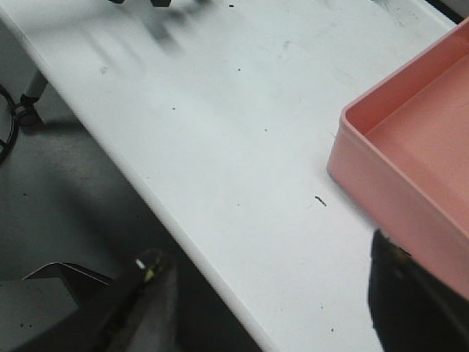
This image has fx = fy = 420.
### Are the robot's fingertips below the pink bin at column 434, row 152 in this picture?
yes

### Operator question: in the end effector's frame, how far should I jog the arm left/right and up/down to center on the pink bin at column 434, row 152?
right: 19.0 cm and down: 8.8 cm

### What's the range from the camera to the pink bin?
48.0 cm

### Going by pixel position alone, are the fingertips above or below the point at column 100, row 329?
above

